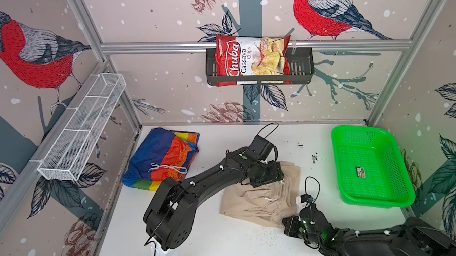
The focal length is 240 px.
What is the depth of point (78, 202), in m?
0.84
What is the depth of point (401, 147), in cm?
105.6
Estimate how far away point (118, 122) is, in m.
1.14
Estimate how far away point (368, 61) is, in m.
1.05
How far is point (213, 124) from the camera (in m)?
1.28
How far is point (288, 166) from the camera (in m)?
1.05
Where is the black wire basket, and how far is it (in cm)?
(302, 71), 97.2 cm
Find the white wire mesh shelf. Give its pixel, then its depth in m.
(100, 93), 0.922 m
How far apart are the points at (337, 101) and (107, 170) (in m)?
1.10
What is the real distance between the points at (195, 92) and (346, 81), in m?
0.70
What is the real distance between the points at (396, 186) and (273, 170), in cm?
52.8
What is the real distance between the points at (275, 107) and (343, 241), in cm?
75.9
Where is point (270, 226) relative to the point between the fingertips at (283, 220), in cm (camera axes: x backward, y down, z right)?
2.0, 1.5, -5.1
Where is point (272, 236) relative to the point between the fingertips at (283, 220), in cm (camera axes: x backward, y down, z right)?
3.3, 4.7, -4.4
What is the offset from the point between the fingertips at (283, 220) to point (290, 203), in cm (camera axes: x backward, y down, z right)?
1.5, -6.7, 2.6
